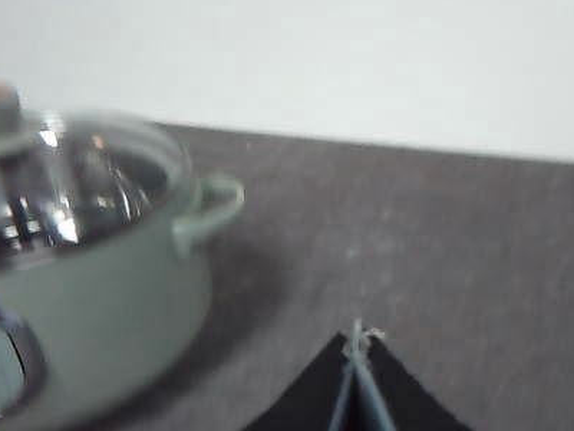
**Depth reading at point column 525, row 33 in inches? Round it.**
28 inches

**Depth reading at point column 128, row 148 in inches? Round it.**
19 inches

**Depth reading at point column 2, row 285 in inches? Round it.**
13 inches

